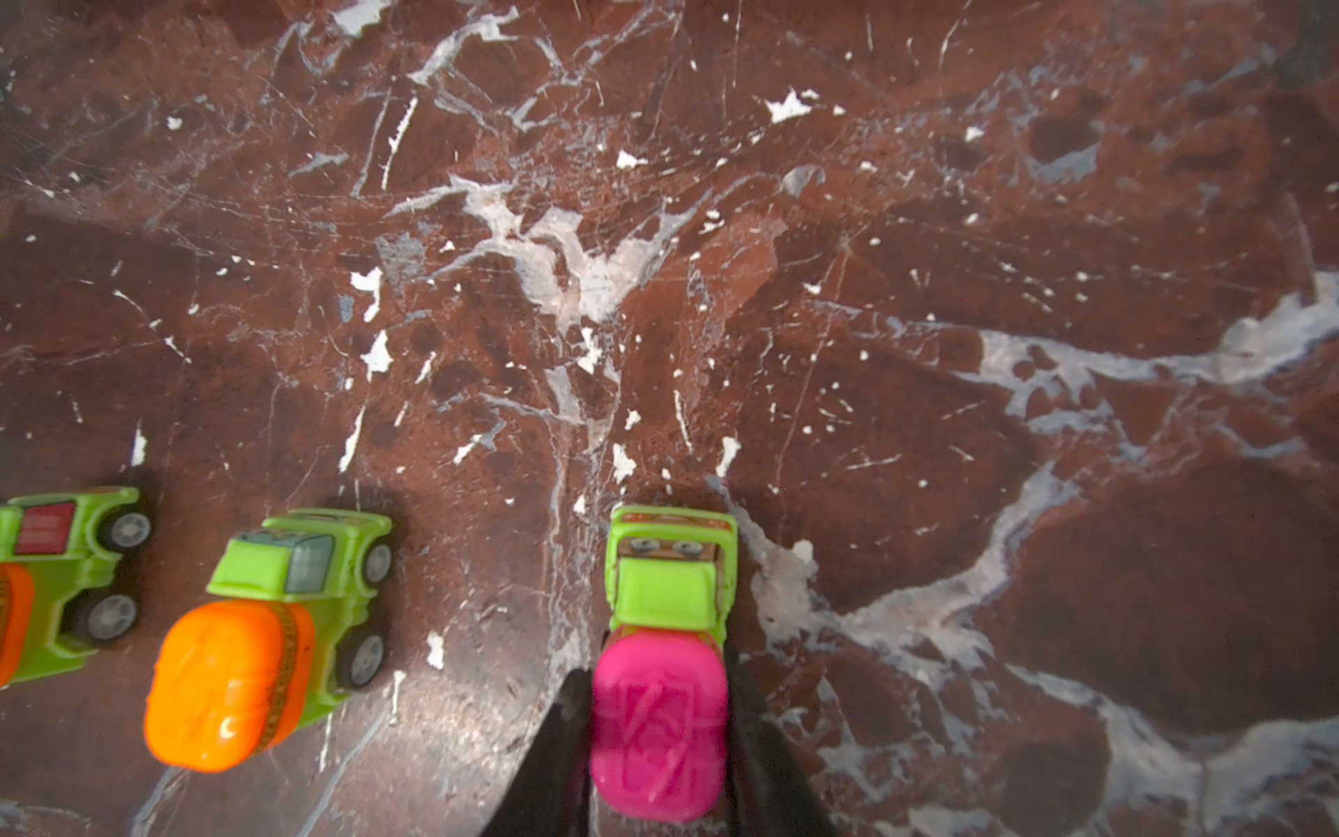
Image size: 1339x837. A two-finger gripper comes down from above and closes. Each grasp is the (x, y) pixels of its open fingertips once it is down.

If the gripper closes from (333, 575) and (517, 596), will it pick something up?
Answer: No

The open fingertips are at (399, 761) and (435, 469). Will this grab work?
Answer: No

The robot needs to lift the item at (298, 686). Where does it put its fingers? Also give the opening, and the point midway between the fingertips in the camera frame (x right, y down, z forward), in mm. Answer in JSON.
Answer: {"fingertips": [[331, 764], [345, 478]], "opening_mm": 66, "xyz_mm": [-81, 47, 122]}

